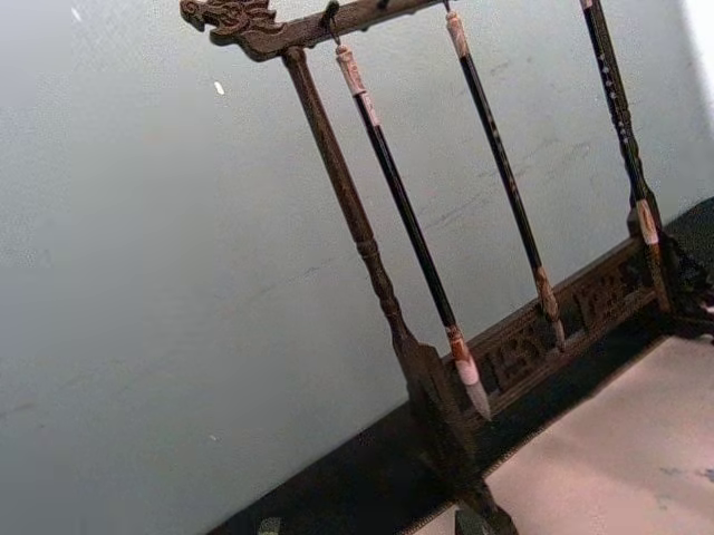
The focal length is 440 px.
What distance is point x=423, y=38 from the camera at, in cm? 41.1 centimeters
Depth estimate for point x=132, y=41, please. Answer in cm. 33.2 centimeters
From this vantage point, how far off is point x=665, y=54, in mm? 519 millimeters
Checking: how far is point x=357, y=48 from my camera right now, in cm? 39.1 centimeters
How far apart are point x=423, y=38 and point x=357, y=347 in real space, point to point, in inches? 12.1 inches
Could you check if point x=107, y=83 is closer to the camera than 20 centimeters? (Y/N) N
